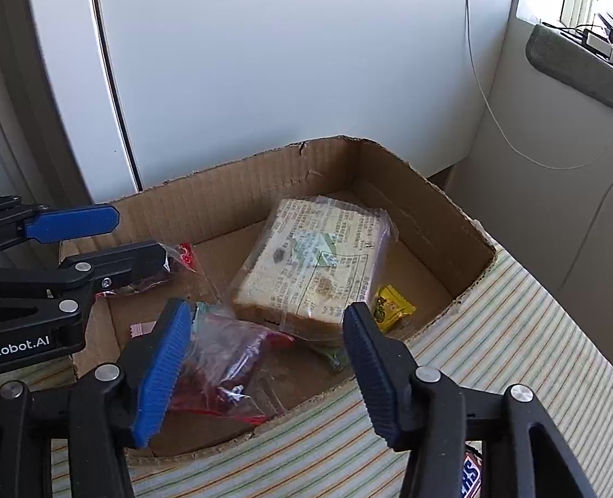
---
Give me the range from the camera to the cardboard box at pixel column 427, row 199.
252 millimeters
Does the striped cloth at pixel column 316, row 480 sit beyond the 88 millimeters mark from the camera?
Yes
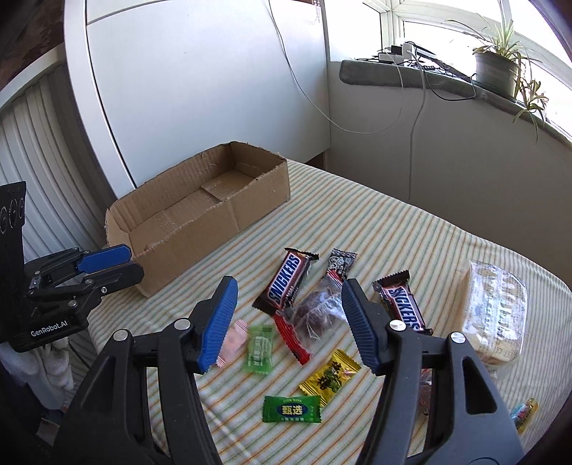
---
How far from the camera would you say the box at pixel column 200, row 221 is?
225 millimeters
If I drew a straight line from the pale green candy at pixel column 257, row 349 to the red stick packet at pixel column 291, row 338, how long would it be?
31 millimeters
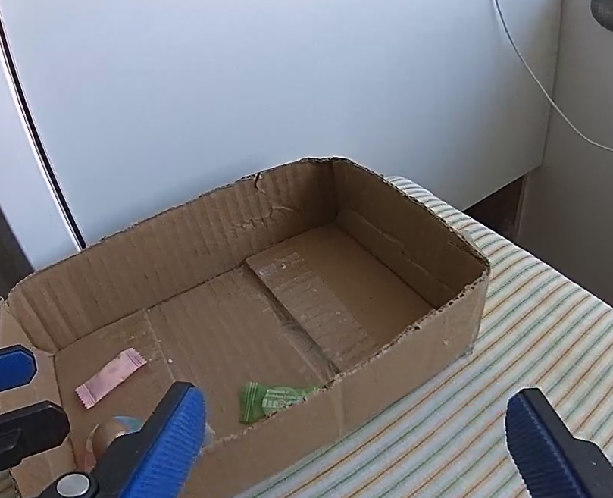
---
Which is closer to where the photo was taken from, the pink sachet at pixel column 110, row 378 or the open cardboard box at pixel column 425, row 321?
The open cardboard box
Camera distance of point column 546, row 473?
80 millimeters
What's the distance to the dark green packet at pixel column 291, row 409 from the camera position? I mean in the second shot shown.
125 millimeters
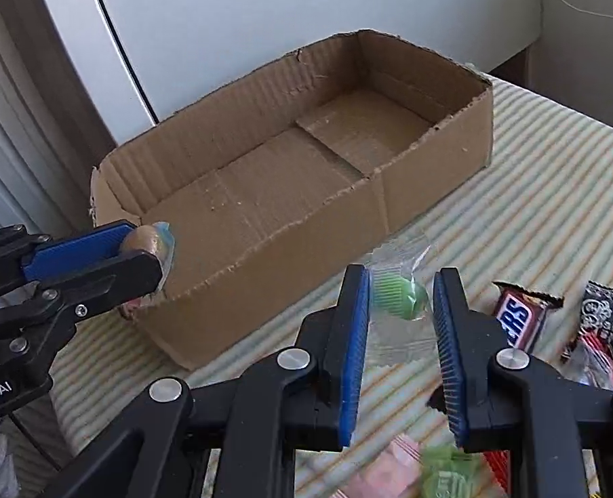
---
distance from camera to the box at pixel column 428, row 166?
227 millimeters
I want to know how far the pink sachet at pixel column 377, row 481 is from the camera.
167 millimeters
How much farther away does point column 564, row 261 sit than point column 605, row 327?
39 millimeters
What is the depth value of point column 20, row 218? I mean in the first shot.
132 millimeters
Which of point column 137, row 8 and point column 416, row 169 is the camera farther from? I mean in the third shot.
Point column 416, row 169
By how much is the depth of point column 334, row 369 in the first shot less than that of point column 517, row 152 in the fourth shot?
59 millimeters
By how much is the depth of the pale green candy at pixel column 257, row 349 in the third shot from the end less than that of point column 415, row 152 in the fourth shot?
43 millimeters
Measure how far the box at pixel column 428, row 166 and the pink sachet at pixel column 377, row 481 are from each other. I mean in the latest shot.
171 millimeters
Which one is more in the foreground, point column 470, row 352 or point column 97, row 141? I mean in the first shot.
Point column 97, row 141
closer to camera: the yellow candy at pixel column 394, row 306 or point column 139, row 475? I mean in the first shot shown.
Point column 139, row 475
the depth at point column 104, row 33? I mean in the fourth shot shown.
265 millimeters
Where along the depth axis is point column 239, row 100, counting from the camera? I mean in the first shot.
254 millimeters
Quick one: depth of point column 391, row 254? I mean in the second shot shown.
233 millimeters
